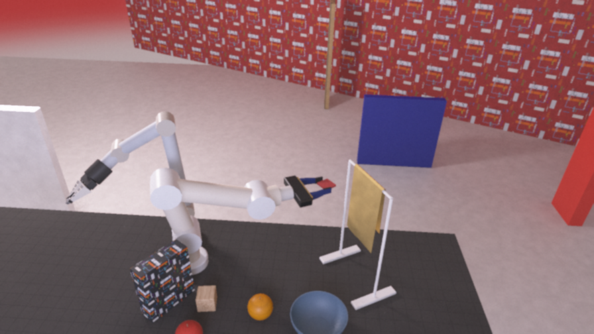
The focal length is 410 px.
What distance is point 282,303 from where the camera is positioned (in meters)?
1.357

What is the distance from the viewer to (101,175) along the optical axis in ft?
4.660

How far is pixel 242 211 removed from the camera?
9.662 feet

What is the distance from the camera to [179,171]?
1.445 m

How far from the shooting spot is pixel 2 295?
1.363 m

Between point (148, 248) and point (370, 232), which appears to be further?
point (148, 248)

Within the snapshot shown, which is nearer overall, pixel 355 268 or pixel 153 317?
pixel 153 317

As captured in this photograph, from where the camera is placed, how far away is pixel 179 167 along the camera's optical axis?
1.440m

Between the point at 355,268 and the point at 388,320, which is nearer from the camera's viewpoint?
the point at 388,320

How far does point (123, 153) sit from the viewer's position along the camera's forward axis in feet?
4.746

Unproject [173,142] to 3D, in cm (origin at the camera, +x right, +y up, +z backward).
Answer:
(-41.5, 8.3, -138.2)

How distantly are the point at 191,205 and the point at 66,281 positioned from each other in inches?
19.18

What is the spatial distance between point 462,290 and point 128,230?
1.274 meters

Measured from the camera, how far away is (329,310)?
1319 millimetres

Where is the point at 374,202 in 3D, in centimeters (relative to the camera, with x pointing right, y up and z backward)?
(23.1, -10.6, -123.1)

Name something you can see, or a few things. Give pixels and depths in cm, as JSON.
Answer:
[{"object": "cube", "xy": [206, 298], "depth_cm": 130.0}, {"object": "bowl", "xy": [319, 313], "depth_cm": 132.0}, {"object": "box", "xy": [163, 279], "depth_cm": 125.2}]

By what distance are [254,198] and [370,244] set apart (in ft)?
1.305

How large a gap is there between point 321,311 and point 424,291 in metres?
0.371
